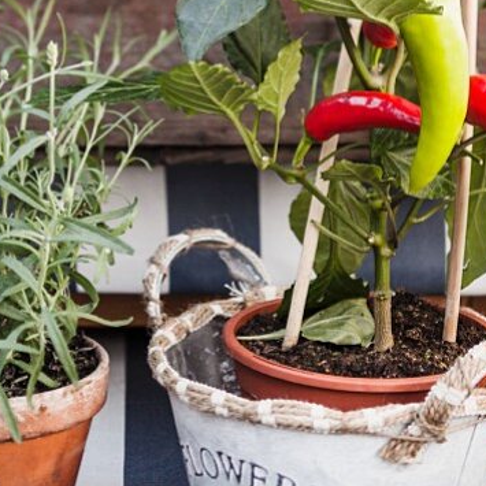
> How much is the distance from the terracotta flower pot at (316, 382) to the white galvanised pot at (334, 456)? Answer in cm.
4.6 centimetres
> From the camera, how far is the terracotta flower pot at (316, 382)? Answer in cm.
135.4 centimetres
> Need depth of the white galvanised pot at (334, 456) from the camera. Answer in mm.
1331 millimetres
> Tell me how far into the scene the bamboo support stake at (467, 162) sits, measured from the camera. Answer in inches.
54.7 inches
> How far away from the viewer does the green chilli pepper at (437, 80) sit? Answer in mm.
1284 millimetres
